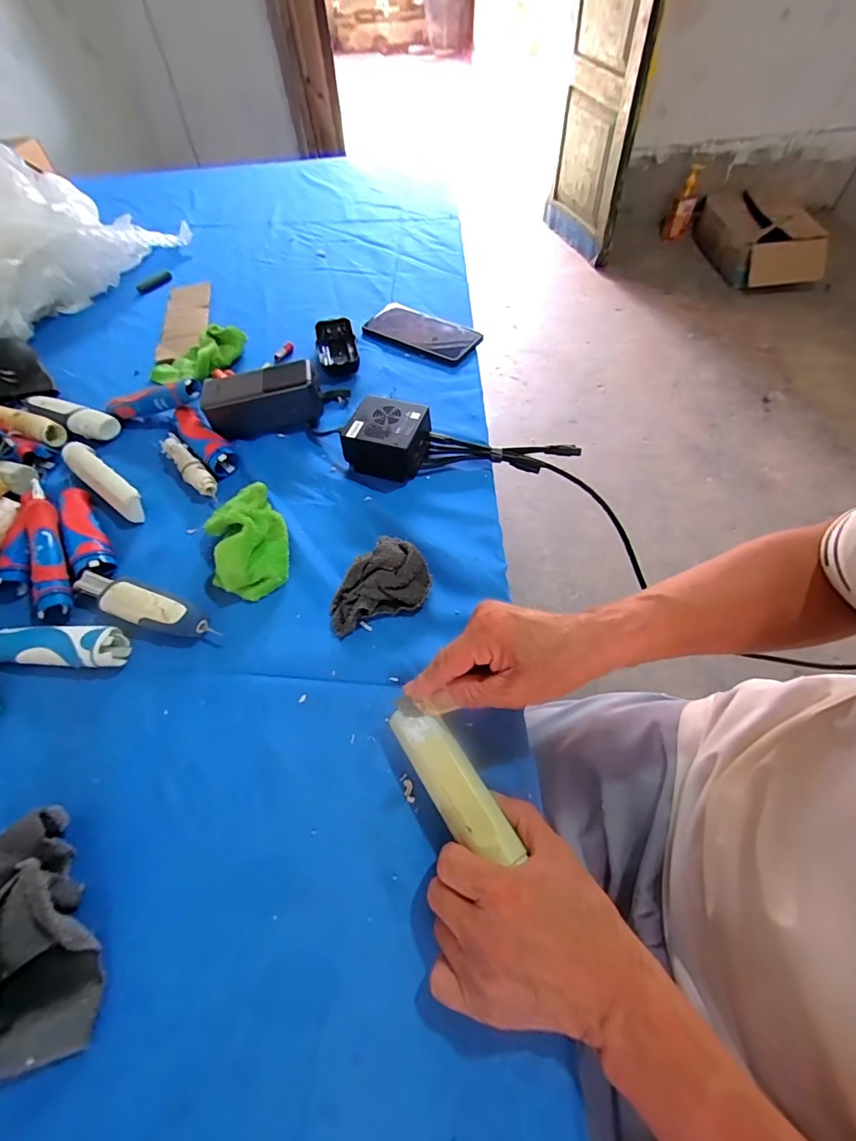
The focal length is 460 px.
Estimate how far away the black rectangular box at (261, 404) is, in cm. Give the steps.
Edges: (204, 414), (320, 389)
Actual size parallel to the image plane ≈ 14.1 cm
Size in the image = √((320 − 204)² + (414 − 389)²) = 119 px
Distance = focal length × actual size / size in the image = 460 × 14.1 / 119 = 54.5 cm
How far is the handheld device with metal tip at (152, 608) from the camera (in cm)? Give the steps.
Edges: (74, 583), (214, 630)
Actual size parallel to the image plane ≈ 13.3 cm
Size in the image = √((214 − 74)² + (630 − 583)²) = 148 px
Distance = focal length × actual size / size in the image = 460 × 13.3 / 148 = 41.3 cm
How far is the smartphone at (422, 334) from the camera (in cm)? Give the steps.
Edges: (373, 316), (473, 351)
Actual size parallel to the image plane ≈ 15.1 cm
Size in the image = √((473 − 373)² + (351 − 316)²) = 106 px
Distance = focal length × actual size / size in the image = 460 × 15.1 / 106 = 65.5 cm
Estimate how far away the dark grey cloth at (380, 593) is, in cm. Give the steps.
Edges: (330, 611), (430, 576)
Actual size parallel to the image plane ≈ 9.4 cm
Size in the image = √((430 − 330)² + (611 − 576)²) = 106 px
Distance = focal length × actual size / size in the image = 460 × 9.4 / 106 = 40.8 cm
